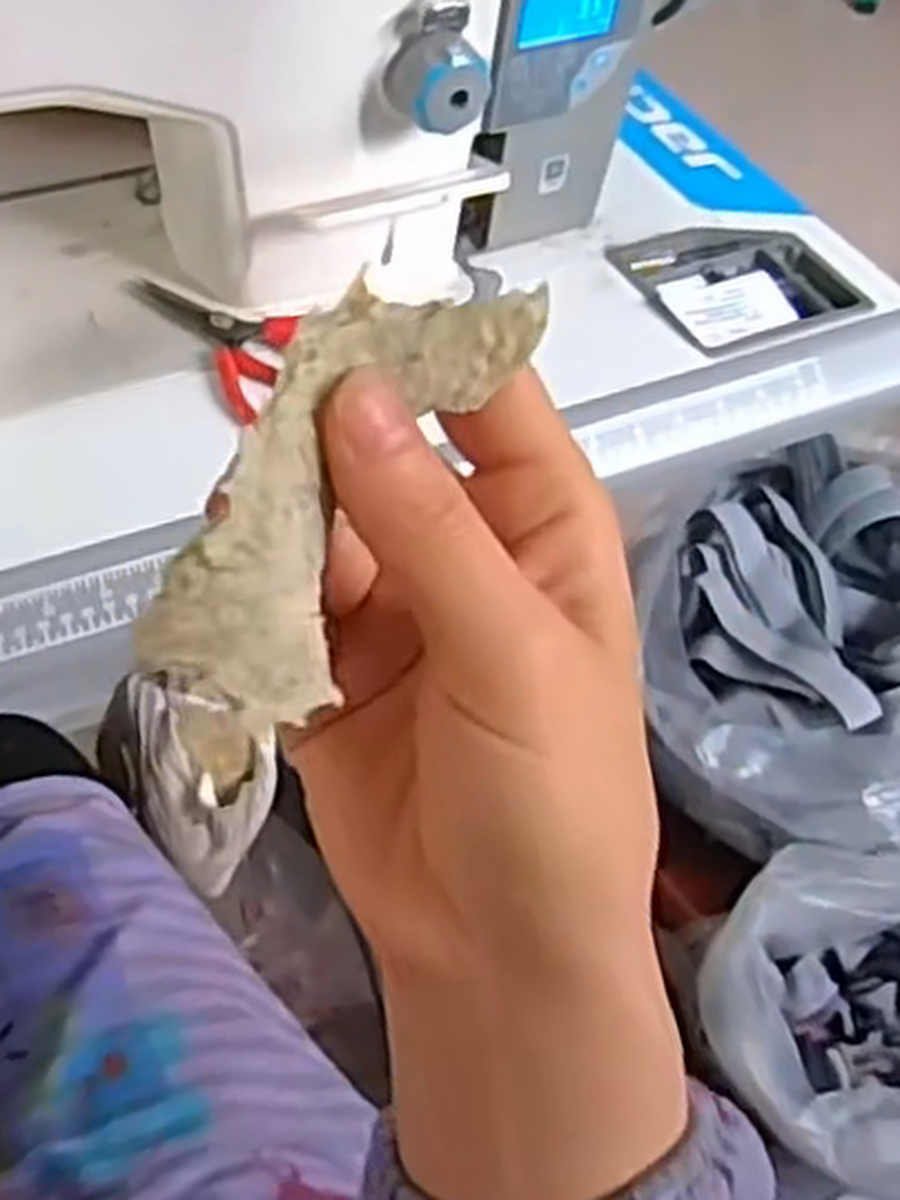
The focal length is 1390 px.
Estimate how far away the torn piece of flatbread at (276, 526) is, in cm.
24.4
